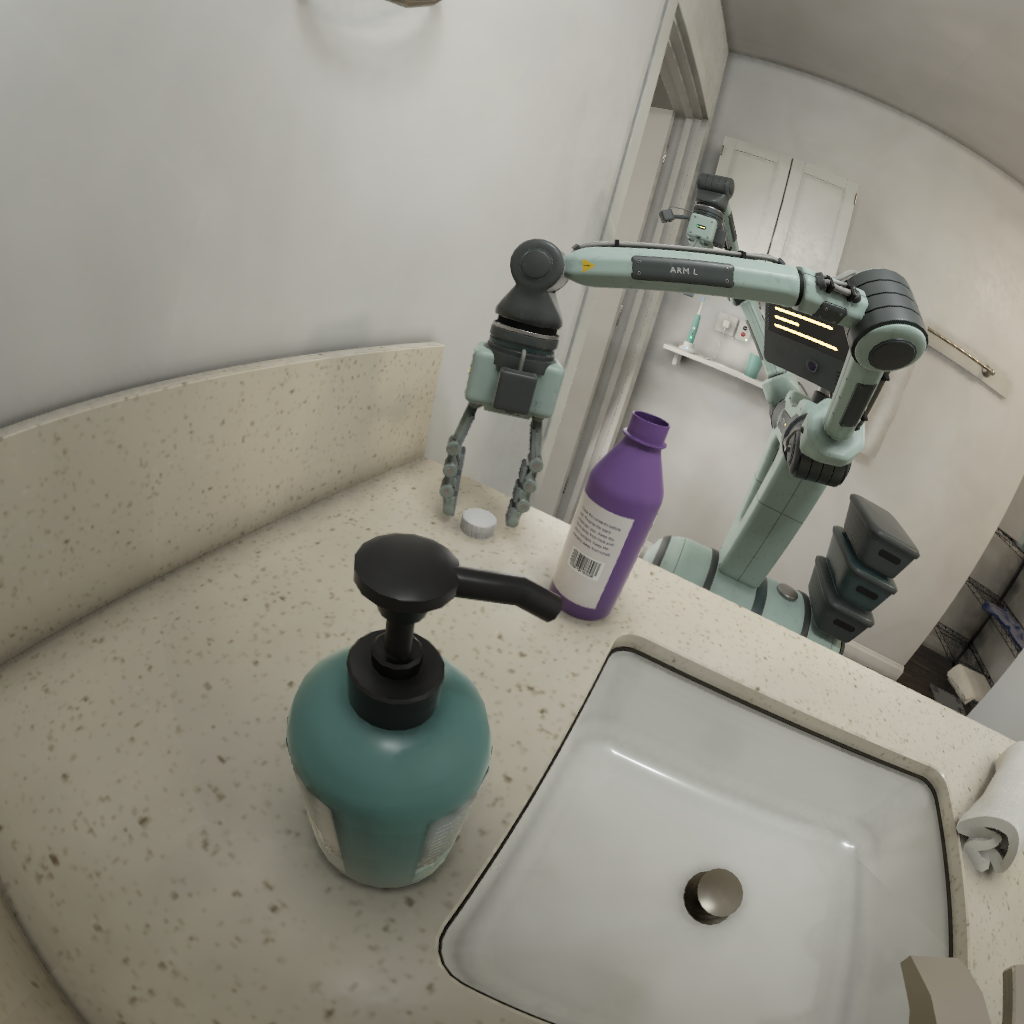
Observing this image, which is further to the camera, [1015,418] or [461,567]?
[1015,418]

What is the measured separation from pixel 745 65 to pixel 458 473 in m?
2.265

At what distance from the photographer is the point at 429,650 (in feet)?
0.459

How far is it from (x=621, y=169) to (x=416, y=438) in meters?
0.780

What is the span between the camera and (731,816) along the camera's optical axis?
0.386 m

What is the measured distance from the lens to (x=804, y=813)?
1.220 ft

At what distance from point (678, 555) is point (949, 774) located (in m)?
0.733

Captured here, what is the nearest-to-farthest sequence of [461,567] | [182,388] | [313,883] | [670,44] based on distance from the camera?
[461,567]
[313,883]
[182,388]
[670,44]

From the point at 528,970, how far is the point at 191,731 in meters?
0.311

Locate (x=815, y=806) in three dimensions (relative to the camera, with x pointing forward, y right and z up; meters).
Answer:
(0.367, 0.351, -0.341)

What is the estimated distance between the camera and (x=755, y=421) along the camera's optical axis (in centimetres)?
172.5

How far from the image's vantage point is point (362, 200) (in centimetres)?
34.6

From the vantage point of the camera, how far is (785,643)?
1.446ft

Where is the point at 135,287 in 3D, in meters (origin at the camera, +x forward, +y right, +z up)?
(0.210, -0.258, 0.154)

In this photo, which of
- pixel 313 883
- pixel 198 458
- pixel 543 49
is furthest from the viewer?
pixel 543 49

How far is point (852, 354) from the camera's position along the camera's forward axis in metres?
0.337

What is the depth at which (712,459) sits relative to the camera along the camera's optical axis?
187.2 centimetres

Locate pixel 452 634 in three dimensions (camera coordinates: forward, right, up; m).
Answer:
(0.355, -0.048, -0.098)

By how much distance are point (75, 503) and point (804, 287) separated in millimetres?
591

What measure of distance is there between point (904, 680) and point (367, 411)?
279.4 centimetres

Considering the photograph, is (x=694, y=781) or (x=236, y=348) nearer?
(x=236, y=348)

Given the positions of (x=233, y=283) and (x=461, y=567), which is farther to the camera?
(x=233, y=283)

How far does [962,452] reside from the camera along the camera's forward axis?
4.177ft
